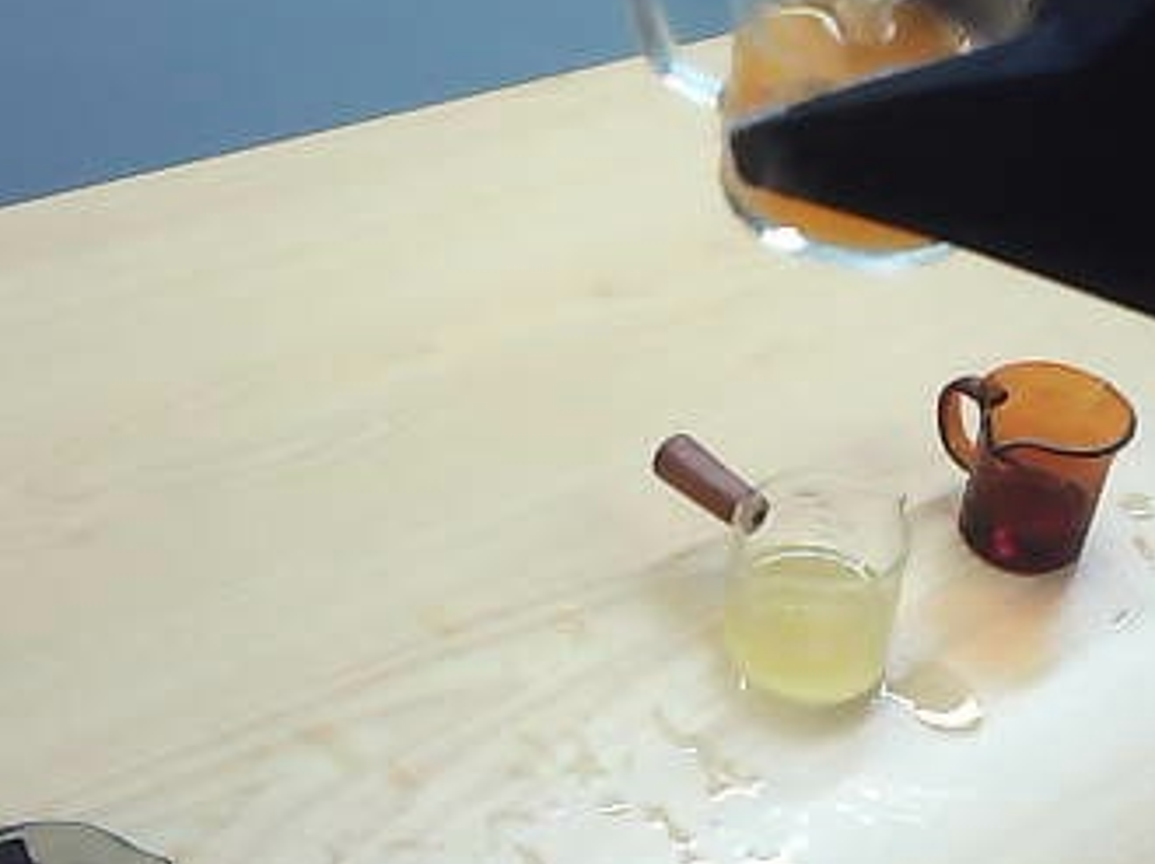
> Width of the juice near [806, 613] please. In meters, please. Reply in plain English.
Width-wise, the juice near [806, 613] comes in at 0.057 meters.
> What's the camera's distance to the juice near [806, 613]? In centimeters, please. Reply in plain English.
From the lens, the juice near [806, 613] is about 53.5 centimeters away.
